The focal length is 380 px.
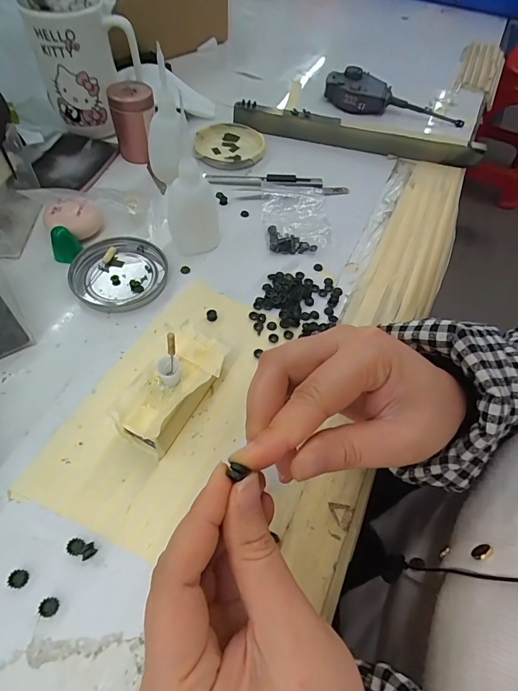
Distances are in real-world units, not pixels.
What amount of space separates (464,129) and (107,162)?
46.9 cm

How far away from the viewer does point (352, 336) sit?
18.1cm

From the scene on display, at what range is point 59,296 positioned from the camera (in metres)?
0.31

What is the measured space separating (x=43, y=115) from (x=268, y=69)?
22.07 inches

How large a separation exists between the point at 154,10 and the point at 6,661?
705mm

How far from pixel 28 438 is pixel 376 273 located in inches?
11.94

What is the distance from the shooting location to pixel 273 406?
0.17 m

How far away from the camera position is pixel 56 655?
19.1cm

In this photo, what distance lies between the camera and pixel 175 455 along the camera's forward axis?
9.77 inches

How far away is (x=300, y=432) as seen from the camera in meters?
0.15

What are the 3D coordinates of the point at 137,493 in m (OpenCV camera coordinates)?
(-0.076, 0.092, 0.235)

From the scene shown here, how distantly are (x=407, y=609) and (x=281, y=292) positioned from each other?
0.825 ft

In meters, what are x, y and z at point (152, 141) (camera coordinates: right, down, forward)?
(-0.106, -0.202, 0.374)

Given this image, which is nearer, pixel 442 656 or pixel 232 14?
pixel 442 656

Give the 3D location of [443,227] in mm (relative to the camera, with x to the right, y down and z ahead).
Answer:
(192, -123, 391)

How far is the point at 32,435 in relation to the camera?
24.9 cm

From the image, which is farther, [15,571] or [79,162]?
[79,162]

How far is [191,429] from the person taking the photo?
0.26 meters

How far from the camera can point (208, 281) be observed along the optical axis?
1.083 ft

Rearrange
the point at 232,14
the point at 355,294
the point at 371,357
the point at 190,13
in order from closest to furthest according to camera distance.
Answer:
1. the point at 371,357
2. the point at 355,294
3. the point at 190,13
4. the point at 232,14

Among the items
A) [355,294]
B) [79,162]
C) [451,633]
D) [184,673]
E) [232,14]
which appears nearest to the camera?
[184,673]

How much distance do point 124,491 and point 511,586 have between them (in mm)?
211

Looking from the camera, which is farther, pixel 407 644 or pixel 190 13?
pixel 190 13
